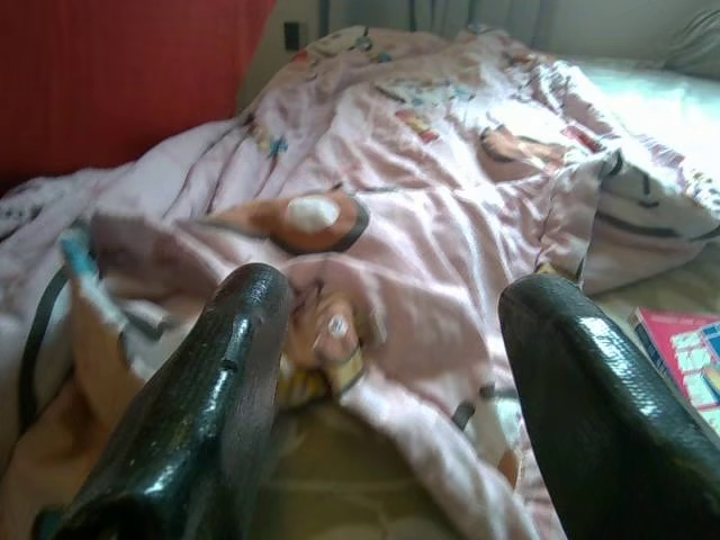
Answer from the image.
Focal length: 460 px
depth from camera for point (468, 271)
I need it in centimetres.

37.9 centimetres

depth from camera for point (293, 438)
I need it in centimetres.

30.2 centimetres

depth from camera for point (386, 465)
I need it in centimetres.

29.3 centimetres

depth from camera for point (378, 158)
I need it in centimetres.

63.2 centimetres

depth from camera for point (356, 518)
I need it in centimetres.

27.7 centimetres

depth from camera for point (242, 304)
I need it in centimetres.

8.1 centimetres

